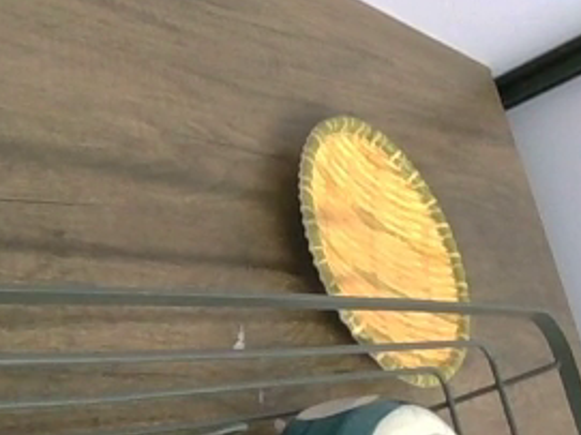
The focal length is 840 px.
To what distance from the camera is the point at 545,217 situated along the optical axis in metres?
0.909

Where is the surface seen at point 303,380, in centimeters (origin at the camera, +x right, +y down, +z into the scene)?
(0.6, 8.5, 44.0)

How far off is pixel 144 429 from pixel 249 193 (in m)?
0.173

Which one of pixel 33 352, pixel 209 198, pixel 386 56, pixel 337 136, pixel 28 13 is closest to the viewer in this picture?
pixel 33 352

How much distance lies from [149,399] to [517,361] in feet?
1.327

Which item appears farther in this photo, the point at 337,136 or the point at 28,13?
the point at 337,136

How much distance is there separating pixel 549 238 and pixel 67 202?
0.655 m

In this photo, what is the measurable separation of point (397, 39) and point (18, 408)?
0.526m

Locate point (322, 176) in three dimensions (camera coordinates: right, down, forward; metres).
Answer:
(0.018, -0.024, 0.519)

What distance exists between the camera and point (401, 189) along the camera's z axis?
0.598m

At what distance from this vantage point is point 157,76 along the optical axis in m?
0.454

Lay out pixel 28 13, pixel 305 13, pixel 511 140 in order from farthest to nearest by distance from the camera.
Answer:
pixel 511 140
pixel 305 13
pixel 28 13

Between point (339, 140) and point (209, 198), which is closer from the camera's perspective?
point (209, 198)

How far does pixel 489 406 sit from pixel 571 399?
0.600 ft

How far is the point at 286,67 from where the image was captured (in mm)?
570

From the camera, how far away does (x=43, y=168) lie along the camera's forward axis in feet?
1.188

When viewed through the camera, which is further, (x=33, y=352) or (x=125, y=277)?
(x=125, y=277)

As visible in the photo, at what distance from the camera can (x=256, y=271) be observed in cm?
45.7

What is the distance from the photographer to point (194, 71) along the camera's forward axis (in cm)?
48.3

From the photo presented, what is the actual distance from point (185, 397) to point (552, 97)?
2.180ft

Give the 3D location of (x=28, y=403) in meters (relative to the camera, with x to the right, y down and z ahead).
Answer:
(-0.098, 0.070, 0.303)

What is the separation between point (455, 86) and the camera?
804 millimetres

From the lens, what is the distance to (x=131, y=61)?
17.37 inches
